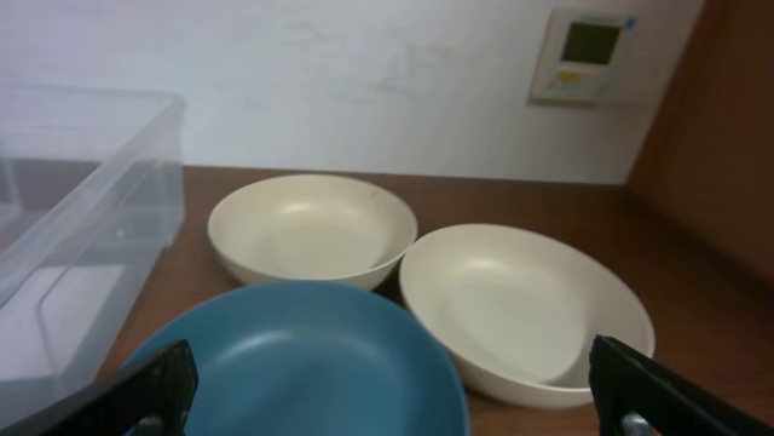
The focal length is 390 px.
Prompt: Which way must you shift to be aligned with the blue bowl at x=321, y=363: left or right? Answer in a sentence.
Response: Pretty sure it's left.

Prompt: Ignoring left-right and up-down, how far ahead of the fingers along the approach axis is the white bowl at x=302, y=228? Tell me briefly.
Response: The white bowl at x=302, y=228: 13.3 in.

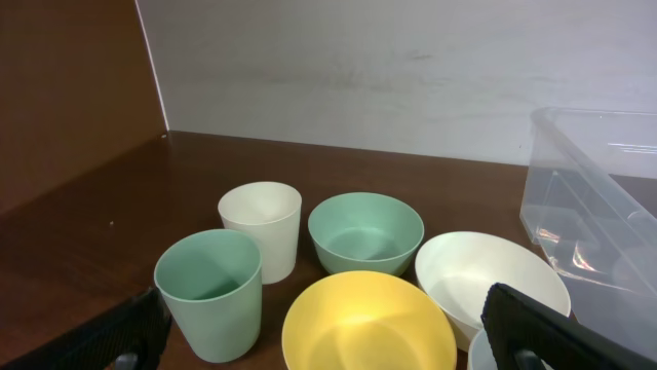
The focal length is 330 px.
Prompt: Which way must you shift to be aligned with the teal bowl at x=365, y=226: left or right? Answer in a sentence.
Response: Pretty sure it's right.

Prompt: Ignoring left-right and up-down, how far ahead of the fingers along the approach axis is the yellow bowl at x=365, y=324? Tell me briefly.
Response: The yellow bowl at x=365, y=324: 5.3 in.

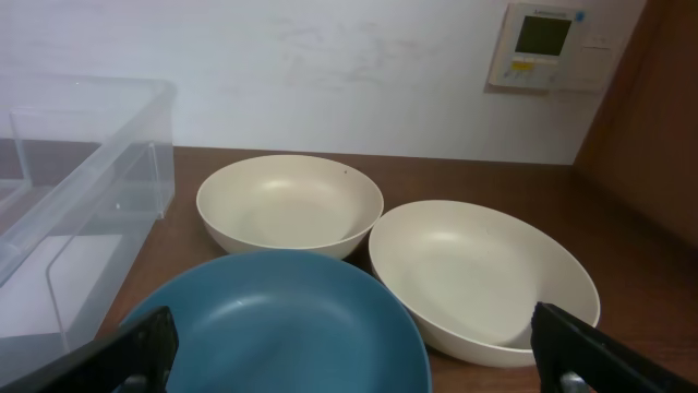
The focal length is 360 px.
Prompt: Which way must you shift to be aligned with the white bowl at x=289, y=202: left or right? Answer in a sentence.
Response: Pretty sure it's left.

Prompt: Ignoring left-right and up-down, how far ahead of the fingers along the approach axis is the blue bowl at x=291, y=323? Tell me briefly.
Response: The blue bowl at x=291, y=323: 5.8 in.

